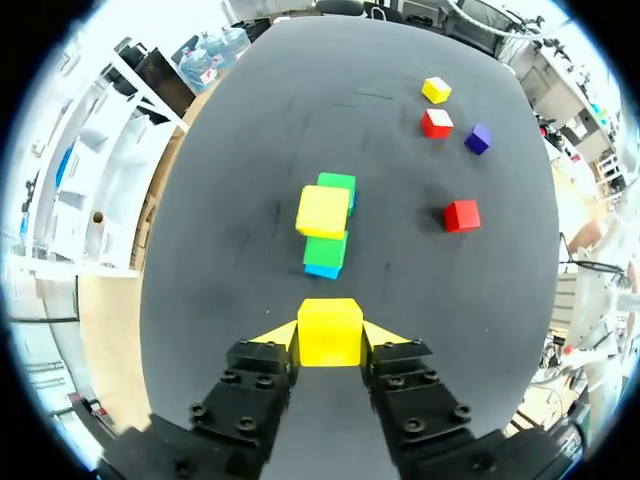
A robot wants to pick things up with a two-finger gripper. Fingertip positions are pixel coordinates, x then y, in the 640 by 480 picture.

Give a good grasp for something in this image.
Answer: [[420, 108], [446, 151]]

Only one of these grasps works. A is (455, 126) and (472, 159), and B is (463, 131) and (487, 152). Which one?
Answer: B

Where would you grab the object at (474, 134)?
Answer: [[461, 130], [488, 153]]

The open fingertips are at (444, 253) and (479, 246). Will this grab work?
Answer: No

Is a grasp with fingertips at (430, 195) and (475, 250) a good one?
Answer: Yes

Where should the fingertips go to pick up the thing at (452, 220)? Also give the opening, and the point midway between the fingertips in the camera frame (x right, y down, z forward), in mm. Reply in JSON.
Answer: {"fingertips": [[447, 192], [467, 247]], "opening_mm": 69, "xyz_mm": [150, -29, 211]}

